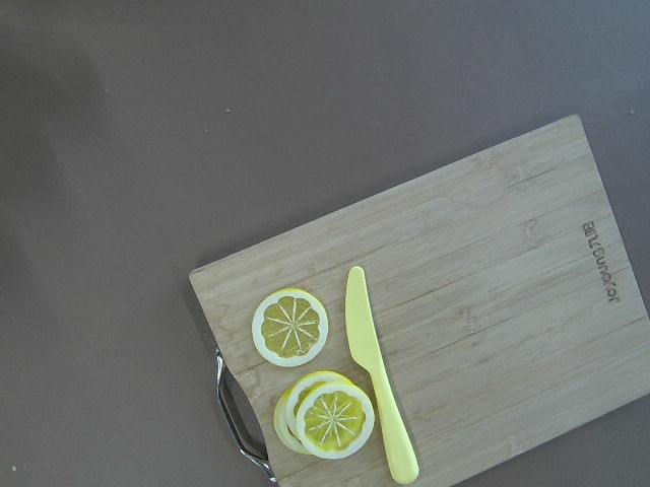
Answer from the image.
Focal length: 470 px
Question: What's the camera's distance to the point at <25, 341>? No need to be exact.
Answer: 14 inches

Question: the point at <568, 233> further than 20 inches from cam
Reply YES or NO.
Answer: NO

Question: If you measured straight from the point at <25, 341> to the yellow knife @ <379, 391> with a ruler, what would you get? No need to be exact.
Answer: 11 inches

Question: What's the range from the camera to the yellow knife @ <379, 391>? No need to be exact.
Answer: 14 inches

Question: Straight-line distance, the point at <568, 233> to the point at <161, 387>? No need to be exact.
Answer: 13 inches

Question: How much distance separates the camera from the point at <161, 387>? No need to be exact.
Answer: 14 inches

